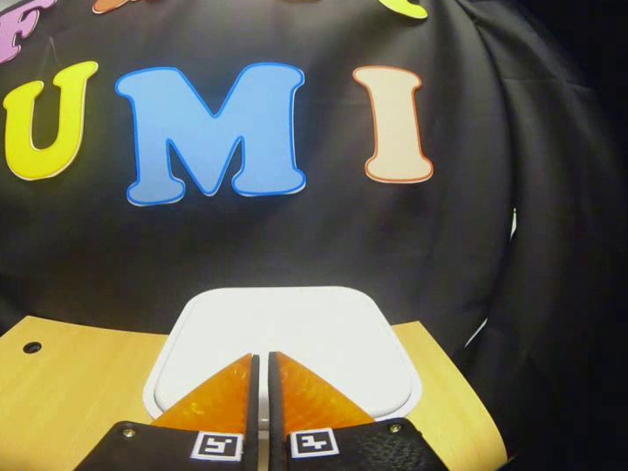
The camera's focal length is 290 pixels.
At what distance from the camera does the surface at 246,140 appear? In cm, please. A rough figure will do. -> It's about 45 cm away.
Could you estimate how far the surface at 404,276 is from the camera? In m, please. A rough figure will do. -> 0.63 m, roughly.
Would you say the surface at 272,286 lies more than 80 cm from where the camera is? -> No
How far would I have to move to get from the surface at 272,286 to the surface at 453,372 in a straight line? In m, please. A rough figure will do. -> Somewhere around 0.47 m.
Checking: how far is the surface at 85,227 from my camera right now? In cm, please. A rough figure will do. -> I'd say 42 cm.
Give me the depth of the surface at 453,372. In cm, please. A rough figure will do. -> 50 cm, roughly.
